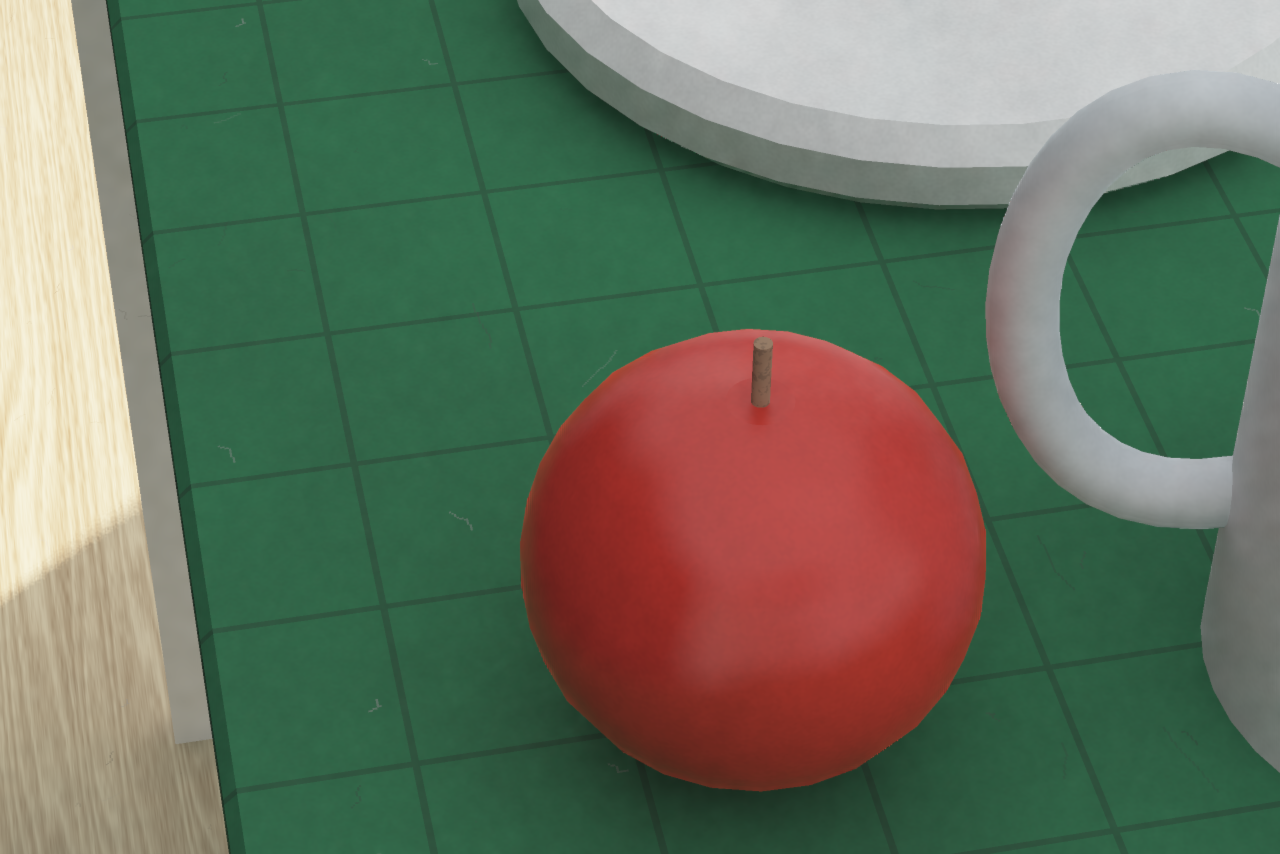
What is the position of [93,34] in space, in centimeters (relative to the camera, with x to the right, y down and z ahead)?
(-23.4, -16.8, 133.5)

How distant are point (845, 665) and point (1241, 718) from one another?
0.07 m

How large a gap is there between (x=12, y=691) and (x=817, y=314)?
1234 mm

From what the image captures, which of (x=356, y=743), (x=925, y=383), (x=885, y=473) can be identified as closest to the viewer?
(x=885, y=473)

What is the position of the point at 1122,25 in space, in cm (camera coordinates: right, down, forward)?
(8.3, -6.9, 53.7)

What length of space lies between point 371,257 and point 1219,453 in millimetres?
143

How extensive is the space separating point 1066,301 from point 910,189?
0.03 m

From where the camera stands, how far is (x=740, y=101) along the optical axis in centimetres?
52.3

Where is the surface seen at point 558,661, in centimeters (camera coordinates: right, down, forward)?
(-1.1, 3.1, 41.5)

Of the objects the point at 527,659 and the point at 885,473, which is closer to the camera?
the point at 885,473

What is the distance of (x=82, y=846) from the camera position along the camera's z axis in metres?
1.60

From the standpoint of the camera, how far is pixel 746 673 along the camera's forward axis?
0.40 m

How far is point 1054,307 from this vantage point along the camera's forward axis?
41.9cm

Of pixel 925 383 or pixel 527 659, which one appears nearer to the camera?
pixel 527 659

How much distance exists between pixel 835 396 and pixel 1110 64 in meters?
0.14

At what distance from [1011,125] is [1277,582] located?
4.78 inches

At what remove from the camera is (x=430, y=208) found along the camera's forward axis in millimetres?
527

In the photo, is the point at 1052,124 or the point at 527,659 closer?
the point at 527,659

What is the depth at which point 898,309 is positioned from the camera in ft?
1.67

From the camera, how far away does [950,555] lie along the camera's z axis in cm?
40.8

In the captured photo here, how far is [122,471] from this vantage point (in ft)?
5.91

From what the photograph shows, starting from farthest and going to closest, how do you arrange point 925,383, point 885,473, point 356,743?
point 925,383, point 356,743, point 885,473

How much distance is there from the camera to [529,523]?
419 mm
